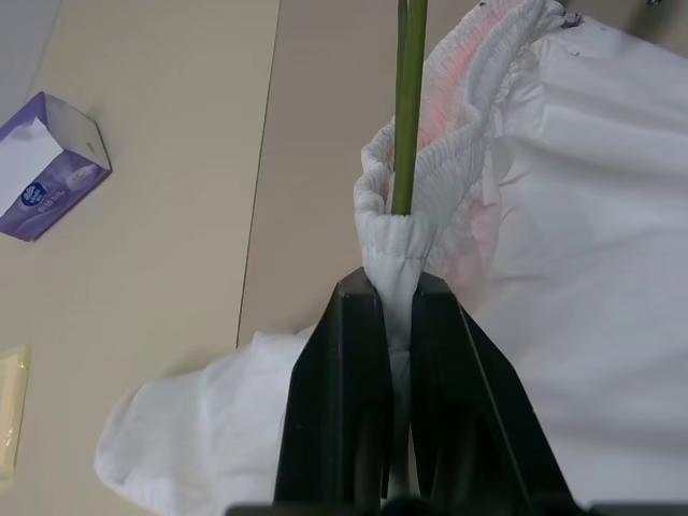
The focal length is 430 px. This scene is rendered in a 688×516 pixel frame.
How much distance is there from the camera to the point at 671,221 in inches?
8.05

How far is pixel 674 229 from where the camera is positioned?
0.203 metres

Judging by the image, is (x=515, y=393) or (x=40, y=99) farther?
(x=40, y=99)

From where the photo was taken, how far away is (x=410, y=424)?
0.073m

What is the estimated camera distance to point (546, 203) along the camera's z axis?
228 mm

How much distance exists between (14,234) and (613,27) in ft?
1.637

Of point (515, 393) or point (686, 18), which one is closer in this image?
point (515, 393)

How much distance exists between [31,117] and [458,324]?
43.9cm

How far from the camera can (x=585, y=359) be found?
0.658 feet

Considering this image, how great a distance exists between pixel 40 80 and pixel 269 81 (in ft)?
1.192

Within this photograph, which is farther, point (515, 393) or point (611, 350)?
point (611, 350)

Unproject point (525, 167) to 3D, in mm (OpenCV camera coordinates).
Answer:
(102, -53, 236)

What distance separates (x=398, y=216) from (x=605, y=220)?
18.6cm

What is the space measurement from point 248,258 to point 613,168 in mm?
231

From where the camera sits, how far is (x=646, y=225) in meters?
0.208

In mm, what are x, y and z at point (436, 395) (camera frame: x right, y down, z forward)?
(14, 20, 63)

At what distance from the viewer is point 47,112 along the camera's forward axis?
37.3cm

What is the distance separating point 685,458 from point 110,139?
1.672 ft

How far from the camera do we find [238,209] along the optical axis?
1.065 feet

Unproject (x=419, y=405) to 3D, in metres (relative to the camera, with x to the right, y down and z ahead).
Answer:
(0.012, 0.024, 0.069)

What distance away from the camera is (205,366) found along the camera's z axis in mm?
282

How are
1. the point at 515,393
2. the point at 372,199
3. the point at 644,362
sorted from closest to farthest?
the point at 515,393 → the point at 372,199 → the point at 644,362

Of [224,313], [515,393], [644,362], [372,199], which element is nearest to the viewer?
[515,393]
